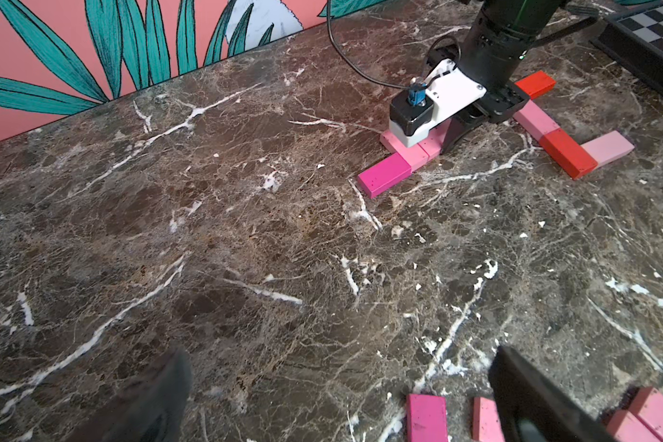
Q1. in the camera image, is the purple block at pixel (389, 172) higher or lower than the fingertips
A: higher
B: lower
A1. A

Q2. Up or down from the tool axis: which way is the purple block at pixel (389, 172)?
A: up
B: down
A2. B

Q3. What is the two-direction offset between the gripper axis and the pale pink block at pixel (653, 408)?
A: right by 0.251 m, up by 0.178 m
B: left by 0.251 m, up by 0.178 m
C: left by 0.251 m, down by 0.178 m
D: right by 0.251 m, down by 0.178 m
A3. D

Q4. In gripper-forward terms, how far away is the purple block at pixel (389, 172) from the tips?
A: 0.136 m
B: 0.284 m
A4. B

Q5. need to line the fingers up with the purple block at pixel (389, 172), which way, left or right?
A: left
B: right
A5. B

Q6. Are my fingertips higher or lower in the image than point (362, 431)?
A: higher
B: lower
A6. A

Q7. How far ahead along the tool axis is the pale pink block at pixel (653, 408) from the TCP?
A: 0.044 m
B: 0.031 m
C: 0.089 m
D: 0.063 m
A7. C

